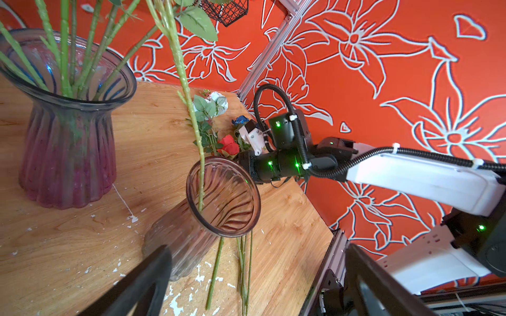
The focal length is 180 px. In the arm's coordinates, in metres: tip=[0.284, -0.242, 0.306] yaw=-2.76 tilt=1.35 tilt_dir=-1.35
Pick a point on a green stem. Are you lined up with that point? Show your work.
Green stem: at (218, 255)
Where the gripper would land if it went straight down: below the image
Error right in the image ≈ 0.110 m
Error up in the image ≈ 0.107 m
Image right, in the arm's axes = (cos(yaw), sin(yaw)) = (cos(-2.76), sin(-2.76)) = (-0.928, -0.372)
Image up, in the arm's axes = (-sin(yaw), cos(yaw)) = (0.372, -0.928)
Move = error right × image right + error up × image up = 0.110 × (-0.928, -0.372) + 0.107 × (0.372, -0.928) = (-0.062, -0.140) m
Target = tip + move = (0.284, -0.242) + (-0.062, -0.140) = (0.222, -0.382) m
Distance to move = √((-0.062)² + (-0.140)²) = 0.153 m
Lined up (within 0.02 m)? 0.153 ≥ 0.02, so no
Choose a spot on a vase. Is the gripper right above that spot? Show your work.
Vase: at (67, 168)
Where the gripper would land if it went straight down: below the image
Error right in the image ≈ -0.157 m
Error up in the image ≈ 0.120 m
Image right, in the arm's axes = (cos(yaw), sin(yaw)) = (cos(-2.76), sin(-2.76)) = (-0.928, -0.372)
Image up, in the arm's axes = (-sin(yaw), cos(yaw)) = (0.372, -0.928)
Move = error right × image right + error up × image up = -0.157 × (-0.928, -0.372) + 0.120 × (0.372, -0.928) = (0.190, -0.053) m
Target = tip + move = (0.284, -0.242) + (0.190, -0.053) = (0.474, -0.295) m
Distance to move = √(0.190² + (-0.053)²) = 0.197 m
Lined up (within 0.02 m)? 0.197 ≥ 0.02, so no
